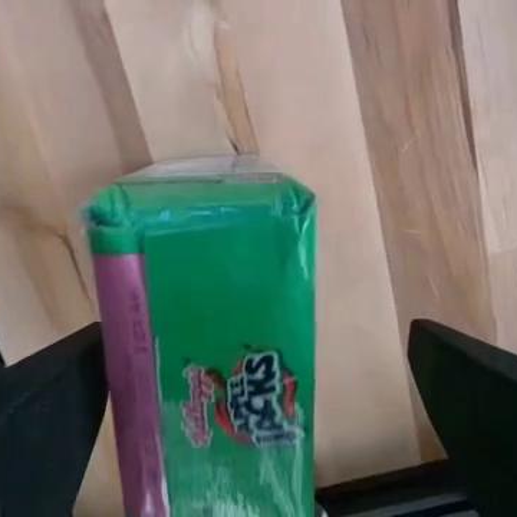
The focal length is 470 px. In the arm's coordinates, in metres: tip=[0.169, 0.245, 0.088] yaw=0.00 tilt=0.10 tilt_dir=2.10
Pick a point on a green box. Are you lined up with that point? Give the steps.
Green box: at (214, 375)
Spot straight below the gripper: (268, 339)
Offset right in the image ≈ -0.011 m
Offset up in the image ≈ 0.005 m (measured parallel to the ground, though from here the point appears below the landing spot)
Image right, in the arm's axes = (cos(yaw), sin(yaw)) = (cos(0.00), sin(0.00)) = (1.000, 0.000)
Image up, in the arm's axes = (-sin(yaw), cos(yaw)) = (0.000, 1.000)
Move = offset right × image right + offset up × image up = -0.011 × (1.000, 0.000) + 0.005 × (0.000, 1.000) = (-0.011, 0.005) m
New position = tip + move = (0.169, 0.245) + (-0.011, 0.005) = (0.158, 0.250) m
Length of the move = √((-0.011)² + 0.005²) = 0.012 m
Lined up (within 0.02 m)? 0.012 < 0.02, so yes
